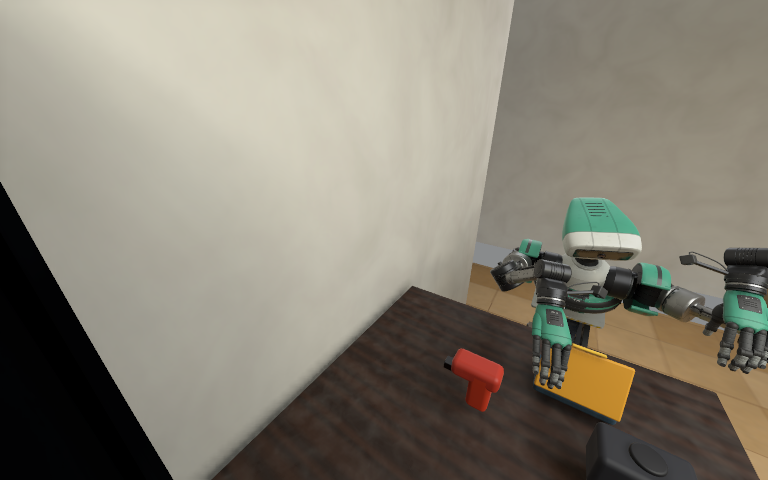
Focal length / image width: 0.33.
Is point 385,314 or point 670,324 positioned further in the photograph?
point 670,324

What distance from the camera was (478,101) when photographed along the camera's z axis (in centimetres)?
147.4

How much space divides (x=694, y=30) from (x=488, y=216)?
2.299 m

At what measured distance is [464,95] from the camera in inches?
50.68

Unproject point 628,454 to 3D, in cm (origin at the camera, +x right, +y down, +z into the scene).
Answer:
(43.9, 38.5, 49.1)

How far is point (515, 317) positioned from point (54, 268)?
2.635m

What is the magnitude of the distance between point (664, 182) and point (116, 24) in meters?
3.801

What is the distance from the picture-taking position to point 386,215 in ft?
3.094

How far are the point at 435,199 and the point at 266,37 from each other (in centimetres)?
93.8

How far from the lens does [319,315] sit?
76.4 cm

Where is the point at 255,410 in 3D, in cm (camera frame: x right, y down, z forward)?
(-30.4, 40.3, 64.6)

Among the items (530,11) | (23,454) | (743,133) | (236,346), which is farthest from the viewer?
(530,11)

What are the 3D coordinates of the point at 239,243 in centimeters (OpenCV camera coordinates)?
(-27.3, 0.7, 51.6)

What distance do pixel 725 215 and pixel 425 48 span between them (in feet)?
11.071

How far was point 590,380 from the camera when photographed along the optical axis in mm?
661

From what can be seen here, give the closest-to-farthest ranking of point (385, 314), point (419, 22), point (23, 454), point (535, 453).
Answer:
point (23, 454) → point (535, 453) → point (419, 22) → point (385, 314)

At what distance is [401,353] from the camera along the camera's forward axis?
871 mm

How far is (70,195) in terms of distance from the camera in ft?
1.064

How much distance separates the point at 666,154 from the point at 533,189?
112.8 centimetres

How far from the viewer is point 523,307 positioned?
2501 millimetres

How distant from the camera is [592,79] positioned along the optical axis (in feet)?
8.751

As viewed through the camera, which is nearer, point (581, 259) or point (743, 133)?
point (581, 259)

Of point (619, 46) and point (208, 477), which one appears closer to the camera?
point (208, 477)
